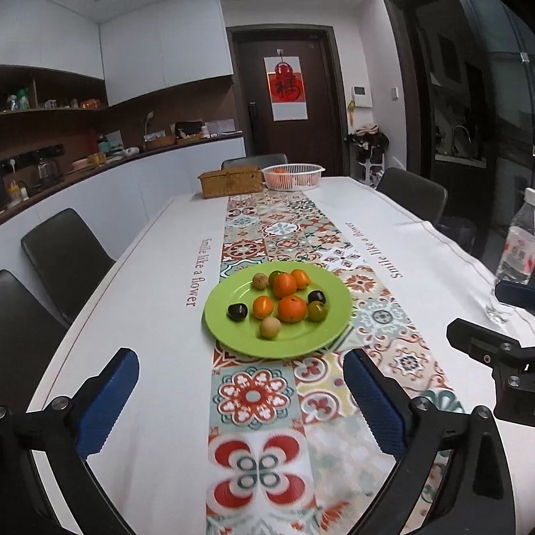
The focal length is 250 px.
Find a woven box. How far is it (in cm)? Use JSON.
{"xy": [244, 179], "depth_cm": 97.9}
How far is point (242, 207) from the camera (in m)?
0.850
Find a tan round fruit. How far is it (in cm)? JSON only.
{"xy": [269, 326], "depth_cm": 32.3}
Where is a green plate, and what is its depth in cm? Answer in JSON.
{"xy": [300, 338], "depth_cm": 31.3}
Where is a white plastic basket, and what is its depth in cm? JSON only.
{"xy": [295, 177], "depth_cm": 90.5}
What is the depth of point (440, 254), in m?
0.444
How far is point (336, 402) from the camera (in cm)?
24.0
